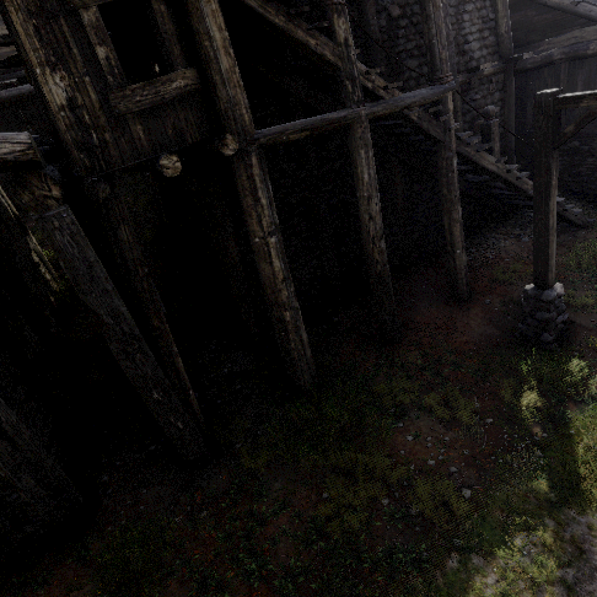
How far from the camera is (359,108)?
7.03 m

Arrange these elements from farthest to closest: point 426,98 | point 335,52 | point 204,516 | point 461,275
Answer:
point 461,275, point 426,98, point 335,52, point 204,516

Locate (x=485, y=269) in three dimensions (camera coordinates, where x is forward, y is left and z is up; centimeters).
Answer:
(1109, -537, 85)

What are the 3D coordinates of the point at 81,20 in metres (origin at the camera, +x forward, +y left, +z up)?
(5.02, 2.82, 3.64)

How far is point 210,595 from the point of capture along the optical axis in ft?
16.9

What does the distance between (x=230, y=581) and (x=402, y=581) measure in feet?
7.05

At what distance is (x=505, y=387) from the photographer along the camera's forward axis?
7.04 m

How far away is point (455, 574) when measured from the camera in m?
4.74

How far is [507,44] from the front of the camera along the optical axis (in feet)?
36.4

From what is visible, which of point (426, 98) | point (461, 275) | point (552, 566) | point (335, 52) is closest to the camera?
point (552, 566)

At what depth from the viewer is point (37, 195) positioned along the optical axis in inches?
198

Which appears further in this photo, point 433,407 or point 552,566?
point 433,407

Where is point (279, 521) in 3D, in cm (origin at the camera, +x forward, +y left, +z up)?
(585, 26, -321)

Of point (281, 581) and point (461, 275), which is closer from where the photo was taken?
point (281, 581)

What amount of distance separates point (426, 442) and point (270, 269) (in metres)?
3.92

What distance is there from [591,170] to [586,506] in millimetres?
12536

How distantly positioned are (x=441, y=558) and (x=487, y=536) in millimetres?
643

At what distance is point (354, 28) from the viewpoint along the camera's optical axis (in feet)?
29.4

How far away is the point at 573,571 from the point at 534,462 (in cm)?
158

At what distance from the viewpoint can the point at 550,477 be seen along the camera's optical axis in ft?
17.4

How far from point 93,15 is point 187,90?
1384 mm

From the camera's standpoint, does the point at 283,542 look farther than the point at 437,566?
Yes

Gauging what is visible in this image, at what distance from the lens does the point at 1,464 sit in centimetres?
555
